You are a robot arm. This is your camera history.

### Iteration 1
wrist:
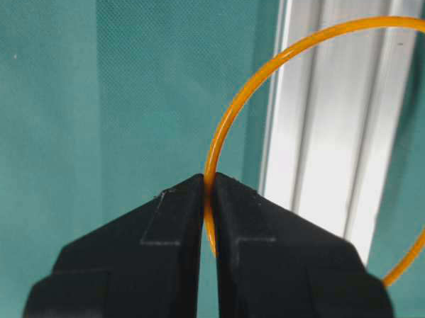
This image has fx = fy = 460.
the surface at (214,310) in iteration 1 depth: 321 millimeters
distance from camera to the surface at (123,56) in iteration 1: 242 millimeters

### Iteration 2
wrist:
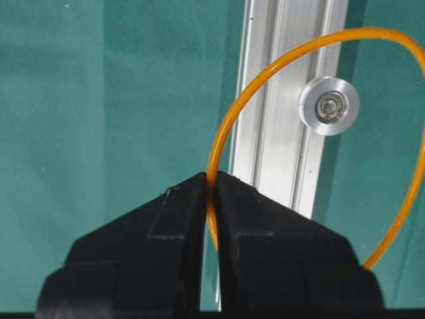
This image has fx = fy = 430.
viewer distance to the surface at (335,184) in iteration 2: 330 millimeters
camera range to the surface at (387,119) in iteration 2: 314 millimeters
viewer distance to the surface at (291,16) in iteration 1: 206 millimeters
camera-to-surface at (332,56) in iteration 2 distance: 268 millimeters
